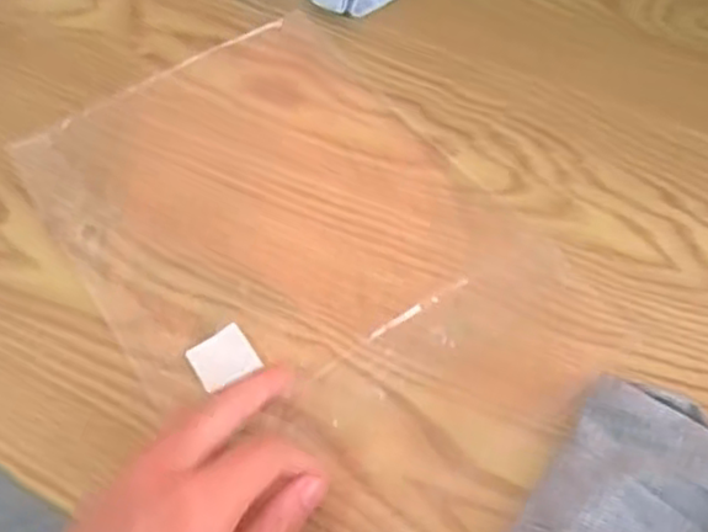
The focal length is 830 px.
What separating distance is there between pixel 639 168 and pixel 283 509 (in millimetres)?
293

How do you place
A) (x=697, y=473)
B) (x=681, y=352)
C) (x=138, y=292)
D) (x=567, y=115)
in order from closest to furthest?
(x=697, y=473) < (x=681, y=352) < (x=138, y=292) < (x=567, y=115)

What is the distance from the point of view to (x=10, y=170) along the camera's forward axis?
20.69 inches

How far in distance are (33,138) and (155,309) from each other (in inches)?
6.73

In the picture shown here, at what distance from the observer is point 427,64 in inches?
22.20

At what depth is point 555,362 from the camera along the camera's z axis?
1.334 ft

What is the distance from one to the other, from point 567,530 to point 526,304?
4.90 inches

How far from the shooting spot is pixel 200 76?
560mm

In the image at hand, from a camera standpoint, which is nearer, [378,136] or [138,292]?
[138,292]

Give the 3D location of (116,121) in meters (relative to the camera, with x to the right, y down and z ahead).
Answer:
(-0.154, -0.094, 0.539)

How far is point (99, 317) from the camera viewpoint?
1.462 ft

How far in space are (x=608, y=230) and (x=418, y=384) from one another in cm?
14.0

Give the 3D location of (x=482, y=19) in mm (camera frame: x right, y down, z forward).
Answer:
(92, -177, 594)

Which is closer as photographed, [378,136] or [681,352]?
[681,352]

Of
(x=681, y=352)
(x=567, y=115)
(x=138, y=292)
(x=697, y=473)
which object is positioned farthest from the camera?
(x=567, y=115)

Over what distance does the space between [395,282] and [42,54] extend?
333mm

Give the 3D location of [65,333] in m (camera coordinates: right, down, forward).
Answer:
(-0.153, 0.036, 0.442)

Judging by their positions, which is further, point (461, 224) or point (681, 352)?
point (461, 224)

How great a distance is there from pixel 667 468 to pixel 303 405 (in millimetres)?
166

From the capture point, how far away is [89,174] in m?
0.511

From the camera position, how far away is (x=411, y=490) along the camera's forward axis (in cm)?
37.2

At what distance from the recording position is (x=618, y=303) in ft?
1.383

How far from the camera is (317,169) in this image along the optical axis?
19.83 inches
